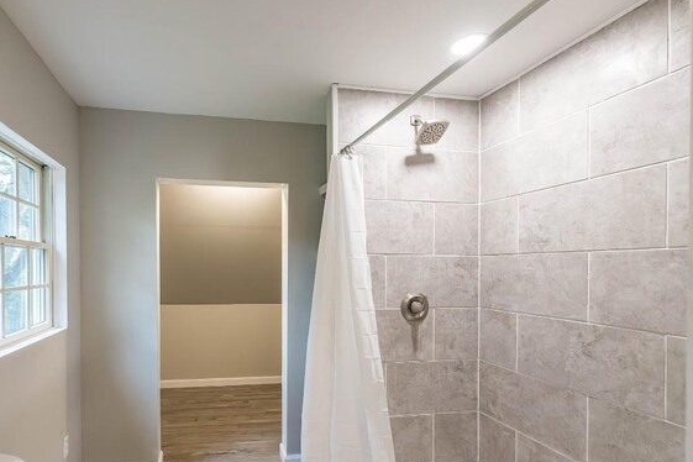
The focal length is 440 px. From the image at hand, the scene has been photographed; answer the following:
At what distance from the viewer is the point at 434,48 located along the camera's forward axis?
199 cm

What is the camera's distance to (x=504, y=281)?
2276mm

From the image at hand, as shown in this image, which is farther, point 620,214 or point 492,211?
point 492,211

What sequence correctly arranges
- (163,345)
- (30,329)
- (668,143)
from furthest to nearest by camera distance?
1. (163,345)
2. (30,329)
3. (668,143)

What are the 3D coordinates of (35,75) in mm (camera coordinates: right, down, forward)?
(-1418, -705, 1991)

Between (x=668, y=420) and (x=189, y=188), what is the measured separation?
4.07 meters

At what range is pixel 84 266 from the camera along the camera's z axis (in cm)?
274

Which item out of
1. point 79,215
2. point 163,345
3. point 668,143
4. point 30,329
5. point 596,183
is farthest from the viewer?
point 163,345

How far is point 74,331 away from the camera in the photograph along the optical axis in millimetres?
2611

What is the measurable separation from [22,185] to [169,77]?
0.90 m

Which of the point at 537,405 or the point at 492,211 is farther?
the point at 492,211

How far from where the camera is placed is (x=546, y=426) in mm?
1953

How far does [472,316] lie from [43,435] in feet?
7.31

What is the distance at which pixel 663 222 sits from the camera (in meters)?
1.48

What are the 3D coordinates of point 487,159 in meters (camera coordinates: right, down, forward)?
(0.77, -0.39, 2.46)

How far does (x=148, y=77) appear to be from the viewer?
2.28 meters

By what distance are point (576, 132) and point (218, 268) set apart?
13.0 ft

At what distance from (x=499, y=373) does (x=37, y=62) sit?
270 centimetres

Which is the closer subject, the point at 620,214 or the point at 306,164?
the point at 620,214

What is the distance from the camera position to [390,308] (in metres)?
2.34

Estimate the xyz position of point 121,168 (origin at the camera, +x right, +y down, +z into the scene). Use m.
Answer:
(-1.45, -0.40, 2.82)

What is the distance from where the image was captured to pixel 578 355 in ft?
5.89

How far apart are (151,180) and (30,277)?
0.93 metres
